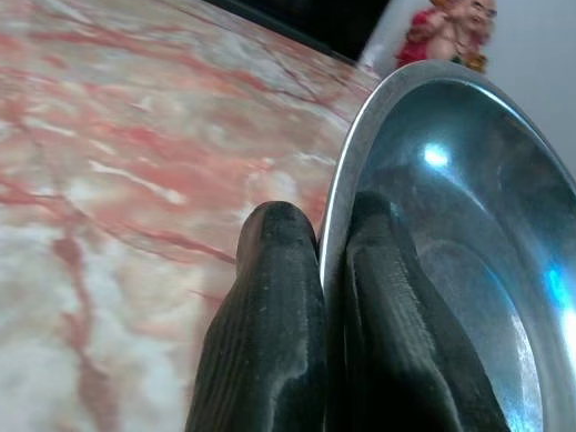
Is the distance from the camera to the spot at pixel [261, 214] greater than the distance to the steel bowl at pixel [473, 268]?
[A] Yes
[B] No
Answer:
B
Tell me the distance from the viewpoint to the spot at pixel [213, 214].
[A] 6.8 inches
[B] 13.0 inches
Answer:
B
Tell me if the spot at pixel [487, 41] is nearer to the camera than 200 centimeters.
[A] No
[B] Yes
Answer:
B
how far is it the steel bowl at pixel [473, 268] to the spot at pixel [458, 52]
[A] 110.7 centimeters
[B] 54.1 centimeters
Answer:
A
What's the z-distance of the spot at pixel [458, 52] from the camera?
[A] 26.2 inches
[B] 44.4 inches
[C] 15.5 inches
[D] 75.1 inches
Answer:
B
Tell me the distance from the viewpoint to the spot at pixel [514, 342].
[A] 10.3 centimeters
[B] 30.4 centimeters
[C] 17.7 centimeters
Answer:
C
